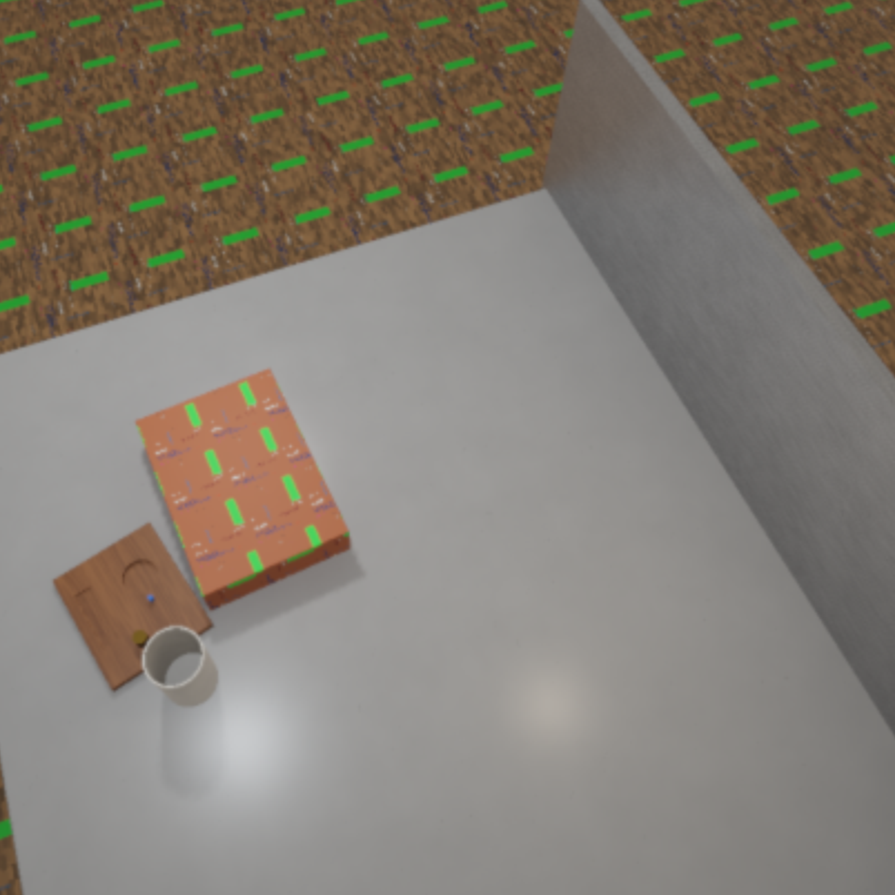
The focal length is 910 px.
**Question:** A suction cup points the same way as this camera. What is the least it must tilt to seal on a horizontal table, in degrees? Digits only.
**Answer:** 27

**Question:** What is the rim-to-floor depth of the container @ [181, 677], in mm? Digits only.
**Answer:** 96

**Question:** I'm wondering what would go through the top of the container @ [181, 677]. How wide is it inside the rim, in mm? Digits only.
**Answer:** 59

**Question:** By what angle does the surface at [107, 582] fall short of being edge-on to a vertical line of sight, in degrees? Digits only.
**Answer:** 90

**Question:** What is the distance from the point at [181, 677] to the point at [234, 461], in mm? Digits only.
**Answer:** 254

